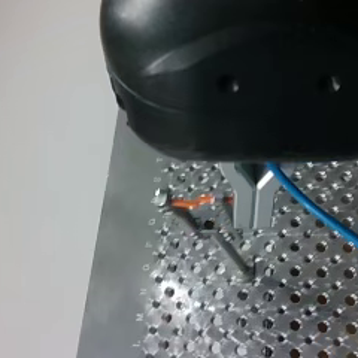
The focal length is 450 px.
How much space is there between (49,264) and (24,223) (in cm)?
5.3

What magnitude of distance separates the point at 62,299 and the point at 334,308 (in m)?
0.231

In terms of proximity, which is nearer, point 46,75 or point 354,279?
point 354,279

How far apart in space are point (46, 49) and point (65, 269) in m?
0.262

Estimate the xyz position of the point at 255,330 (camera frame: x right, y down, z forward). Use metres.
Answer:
(0.058, 0.115, 0.338)

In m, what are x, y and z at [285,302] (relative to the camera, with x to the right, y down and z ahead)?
(0.081, 0.094, 0.339)

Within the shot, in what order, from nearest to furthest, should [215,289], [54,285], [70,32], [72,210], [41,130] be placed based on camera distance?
[215,289], [54,285], [72,210], [41,130], [70,32]

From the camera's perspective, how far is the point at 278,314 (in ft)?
1.108

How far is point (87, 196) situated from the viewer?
0.440 m

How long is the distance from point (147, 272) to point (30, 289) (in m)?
0.113

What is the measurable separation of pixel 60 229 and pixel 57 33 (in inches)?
9.55

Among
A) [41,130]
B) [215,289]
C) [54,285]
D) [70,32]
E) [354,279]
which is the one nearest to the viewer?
[354,279]

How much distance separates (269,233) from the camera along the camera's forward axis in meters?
0.364

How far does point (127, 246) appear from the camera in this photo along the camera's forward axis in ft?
1.299

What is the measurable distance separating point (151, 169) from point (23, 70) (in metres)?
0.219

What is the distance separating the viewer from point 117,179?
42.6 centimetres

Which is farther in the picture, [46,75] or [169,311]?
[46,75]

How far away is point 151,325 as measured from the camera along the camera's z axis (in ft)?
1.191

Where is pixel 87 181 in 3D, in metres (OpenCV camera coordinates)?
(-0.088, 0.002, 0.447)

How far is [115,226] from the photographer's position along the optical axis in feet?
1.336

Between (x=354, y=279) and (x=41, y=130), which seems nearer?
(x=354, y=279)

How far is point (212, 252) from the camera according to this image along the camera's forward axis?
0.373 metres

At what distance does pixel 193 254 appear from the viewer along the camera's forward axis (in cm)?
37.7
